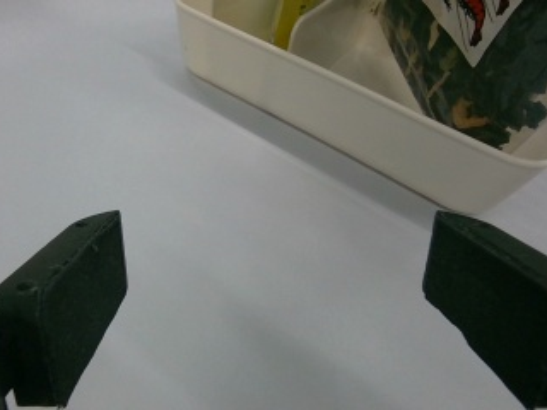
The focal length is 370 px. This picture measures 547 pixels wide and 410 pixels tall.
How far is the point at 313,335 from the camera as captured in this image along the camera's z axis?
156 millimetres

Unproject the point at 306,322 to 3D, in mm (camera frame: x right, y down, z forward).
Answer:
(14, 50, 159)

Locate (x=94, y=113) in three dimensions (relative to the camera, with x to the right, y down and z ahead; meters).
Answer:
(-0.108, -0.055, 0.215)

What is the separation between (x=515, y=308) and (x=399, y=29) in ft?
0.654

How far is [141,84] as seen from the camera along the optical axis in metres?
0.238

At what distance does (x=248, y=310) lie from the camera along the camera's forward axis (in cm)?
15.8

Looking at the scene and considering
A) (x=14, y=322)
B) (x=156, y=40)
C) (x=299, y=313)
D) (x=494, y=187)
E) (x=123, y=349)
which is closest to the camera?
(x=14, y=322)

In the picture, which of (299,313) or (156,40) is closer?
(299,313)

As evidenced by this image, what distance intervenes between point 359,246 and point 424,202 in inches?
2.09

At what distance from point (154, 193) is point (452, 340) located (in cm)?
15.3

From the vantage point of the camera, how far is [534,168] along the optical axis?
16.8cm

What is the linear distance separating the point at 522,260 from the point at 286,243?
0.115 metres

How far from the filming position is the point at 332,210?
7.85 inches

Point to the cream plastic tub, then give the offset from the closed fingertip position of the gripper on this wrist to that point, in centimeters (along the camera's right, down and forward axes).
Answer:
[361, 128], offset (4.6, -4.6, 8.7)

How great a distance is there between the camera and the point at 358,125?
0.199 meters

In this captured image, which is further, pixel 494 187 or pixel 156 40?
pixel 156 40

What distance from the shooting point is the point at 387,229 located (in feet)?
0.648

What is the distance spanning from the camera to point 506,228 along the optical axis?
0.698ft
